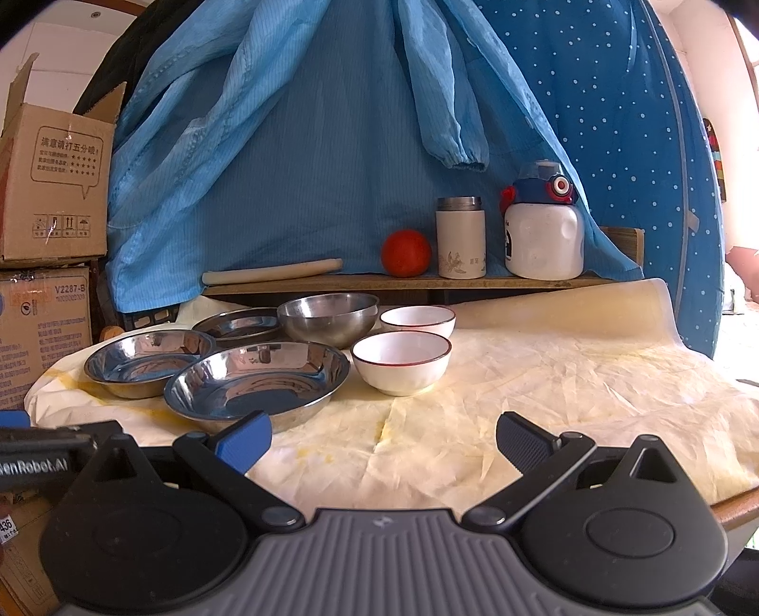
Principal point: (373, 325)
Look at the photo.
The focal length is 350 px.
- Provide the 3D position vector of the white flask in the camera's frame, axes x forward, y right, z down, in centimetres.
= [45.0, 10.3, -12.0]
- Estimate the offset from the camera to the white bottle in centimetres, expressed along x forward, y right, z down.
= [41.3, 20.8, -11.7]
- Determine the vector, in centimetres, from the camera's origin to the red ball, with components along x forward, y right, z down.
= [48.0, 3.2, -10.2]
